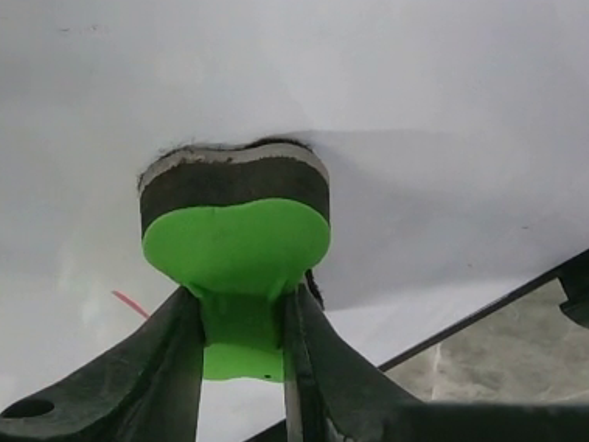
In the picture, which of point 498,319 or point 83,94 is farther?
point 498,319

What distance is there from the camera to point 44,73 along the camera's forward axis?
4.24 inches

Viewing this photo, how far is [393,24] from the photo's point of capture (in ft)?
0.35

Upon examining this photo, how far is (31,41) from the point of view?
0.10 m

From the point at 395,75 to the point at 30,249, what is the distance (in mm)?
95

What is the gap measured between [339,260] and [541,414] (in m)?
0.12

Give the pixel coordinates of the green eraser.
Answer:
[235, 234]

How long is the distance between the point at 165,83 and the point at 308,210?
0.04 metres

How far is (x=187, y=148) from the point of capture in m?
0.12

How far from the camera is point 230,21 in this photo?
0.10 m

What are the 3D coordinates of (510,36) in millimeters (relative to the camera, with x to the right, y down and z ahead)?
(39, -33, 112)

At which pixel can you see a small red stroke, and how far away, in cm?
[131, 304], 16.2 cm

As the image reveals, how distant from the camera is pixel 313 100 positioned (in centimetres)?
11.6

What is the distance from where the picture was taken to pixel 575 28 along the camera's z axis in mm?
115

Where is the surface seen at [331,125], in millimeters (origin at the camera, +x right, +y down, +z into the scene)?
(7, -19, 122)

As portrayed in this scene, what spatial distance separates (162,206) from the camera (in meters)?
0.11

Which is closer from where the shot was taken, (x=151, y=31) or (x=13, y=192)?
(x=151, y=31)
